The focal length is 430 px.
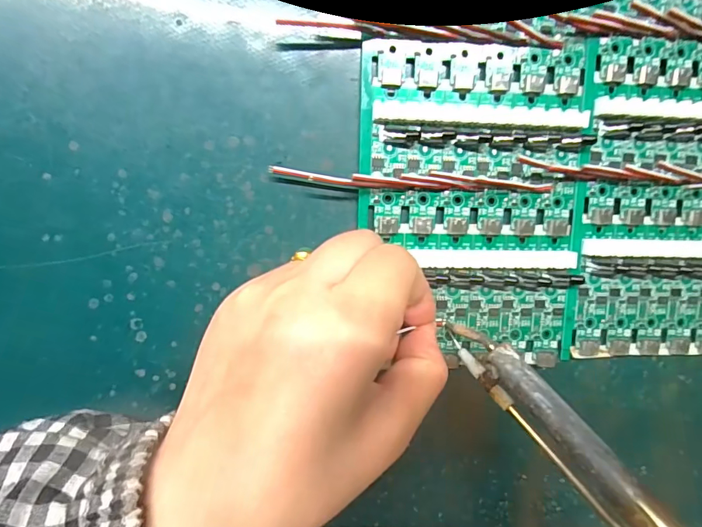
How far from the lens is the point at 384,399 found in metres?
0.152

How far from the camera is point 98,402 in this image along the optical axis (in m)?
0.189

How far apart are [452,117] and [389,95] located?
29 millimetres

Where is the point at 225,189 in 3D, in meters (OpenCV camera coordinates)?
(-0.055, -0.033, 0.188)

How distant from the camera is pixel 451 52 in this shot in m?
0.188

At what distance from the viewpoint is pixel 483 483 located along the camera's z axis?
0.703 ft

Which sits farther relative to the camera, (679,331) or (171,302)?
(679,331)

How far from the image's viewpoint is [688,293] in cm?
21.2

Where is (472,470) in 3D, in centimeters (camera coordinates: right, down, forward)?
(6.0, 10.3, 21.3)

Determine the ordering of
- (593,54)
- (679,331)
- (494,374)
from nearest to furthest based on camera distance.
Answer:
(494,374) → (593,54) → (679,331)

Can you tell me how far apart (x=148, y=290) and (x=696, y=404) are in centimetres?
27.9

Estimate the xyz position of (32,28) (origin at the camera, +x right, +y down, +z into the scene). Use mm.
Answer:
(-127, -94, 172)

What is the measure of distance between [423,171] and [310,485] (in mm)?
133

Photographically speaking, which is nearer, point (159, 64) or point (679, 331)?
point (159, 64)

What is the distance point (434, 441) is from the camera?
0.689 feet

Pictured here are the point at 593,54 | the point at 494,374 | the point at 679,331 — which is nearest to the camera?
the point at 494,374

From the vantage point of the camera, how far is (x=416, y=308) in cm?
17.8

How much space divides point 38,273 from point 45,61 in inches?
3.42

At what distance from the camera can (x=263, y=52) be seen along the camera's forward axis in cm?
18.2

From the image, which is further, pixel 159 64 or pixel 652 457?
pixel 652 457

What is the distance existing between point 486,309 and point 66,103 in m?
0.204

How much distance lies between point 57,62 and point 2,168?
0.160 ft

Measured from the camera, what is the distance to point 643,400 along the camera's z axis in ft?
0.723
